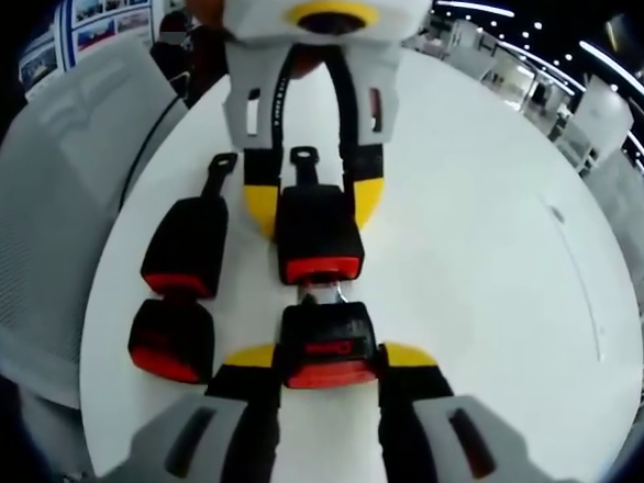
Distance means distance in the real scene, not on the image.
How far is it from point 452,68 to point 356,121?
144.4 cm

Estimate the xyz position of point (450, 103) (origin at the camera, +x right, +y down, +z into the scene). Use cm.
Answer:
(29.9, -32.4, 41.3)

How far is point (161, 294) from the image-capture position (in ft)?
0.438

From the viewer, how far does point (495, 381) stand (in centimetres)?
11.2

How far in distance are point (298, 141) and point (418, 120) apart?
210 mm

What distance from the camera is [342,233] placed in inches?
5.39

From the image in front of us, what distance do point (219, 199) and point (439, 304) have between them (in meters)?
0.177

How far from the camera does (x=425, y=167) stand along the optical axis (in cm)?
23.7

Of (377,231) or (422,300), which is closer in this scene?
(422,300)

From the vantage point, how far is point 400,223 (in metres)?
0.185

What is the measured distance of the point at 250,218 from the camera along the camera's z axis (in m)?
0.177

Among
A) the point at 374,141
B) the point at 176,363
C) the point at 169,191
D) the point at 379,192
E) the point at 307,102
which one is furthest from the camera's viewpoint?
the point at 307,102

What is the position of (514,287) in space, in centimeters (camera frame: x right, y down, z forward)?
(17.9, 4.2, 15.8)

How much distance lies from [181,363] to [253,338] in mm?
48

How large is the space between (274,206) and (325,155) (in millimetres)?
119

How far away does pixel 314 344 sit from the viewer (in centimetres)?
10.5

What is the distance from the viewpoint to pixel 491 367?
119 millimetres

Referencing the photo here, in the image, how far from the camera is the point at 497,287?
0.516ft

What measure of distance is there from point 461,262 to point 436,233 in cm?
3.3

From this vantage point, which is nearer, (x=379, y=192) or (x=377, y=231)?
(x=379, y=192)

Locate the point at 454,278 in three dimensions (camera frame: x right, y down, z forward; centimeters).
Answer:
(10.4, 2.9, 16.0)

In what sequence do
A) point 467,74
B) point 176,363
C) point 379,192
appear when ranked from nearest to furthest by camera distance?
point 176,363, point 379,192, point 467,74
